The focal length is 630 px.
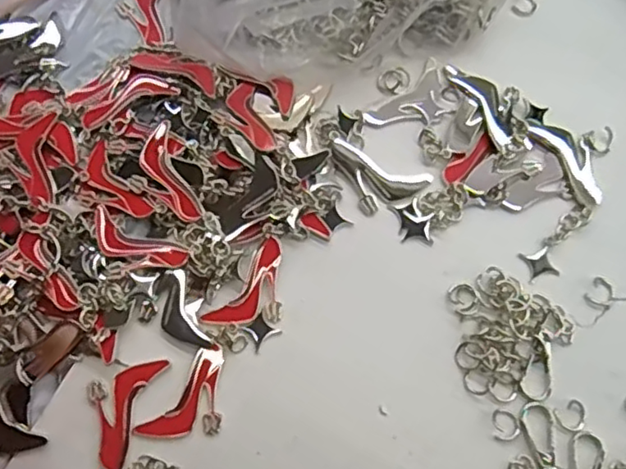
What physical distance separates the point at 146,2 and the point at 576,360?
0.267m

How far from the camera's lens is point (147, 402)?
256 millimetres

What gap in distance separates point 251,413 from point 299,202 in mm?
93

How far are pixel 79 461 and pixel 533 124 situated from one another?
0.810 feet

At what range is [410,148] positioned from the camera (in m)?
0.297

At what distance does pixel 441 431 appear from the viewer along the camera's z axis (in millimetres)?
260

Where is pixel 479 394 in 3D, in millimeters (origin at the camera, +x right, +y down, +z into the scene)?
(68, 66, 262)

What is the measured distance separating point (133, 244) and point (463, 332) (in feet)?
0.484

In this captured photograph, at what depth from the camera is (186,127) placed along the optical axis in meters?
0.290

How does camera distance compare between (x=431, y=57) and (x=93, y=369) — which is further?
(x=431, y=57)

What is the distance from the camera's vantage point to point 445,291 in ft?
0.911

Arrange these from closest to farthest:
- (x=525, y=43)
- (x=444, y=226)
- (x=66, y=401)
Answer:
(x=66, y=401)
(x=444, y=226)
(x=525, y=43)

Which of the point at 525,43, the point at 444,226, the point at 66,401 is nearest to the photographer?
the point at 66,401

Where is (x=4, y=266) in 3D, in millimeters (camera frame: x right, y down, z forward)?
(-131, 14, 265)

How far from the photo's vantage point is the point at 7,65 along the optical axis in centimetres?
30.4

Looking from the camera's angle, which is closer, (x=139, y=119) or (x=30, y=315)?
(x=30, y=315)

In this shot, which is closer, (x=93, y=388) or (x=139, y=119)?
(x=93, y=388)

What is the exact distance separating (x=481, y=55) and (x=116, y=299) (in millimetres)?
207

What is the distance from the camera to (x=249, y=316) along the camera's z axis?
26.9 centimetres

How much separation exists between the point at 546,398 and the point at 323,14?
0.199 metres

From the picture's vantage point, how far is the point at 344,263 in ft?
0.922

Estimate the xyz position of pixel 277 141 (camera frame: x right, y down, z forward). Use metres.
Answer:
(-0.016, -0.042, 0.286)

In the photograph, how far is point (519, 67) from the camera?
31.4cm
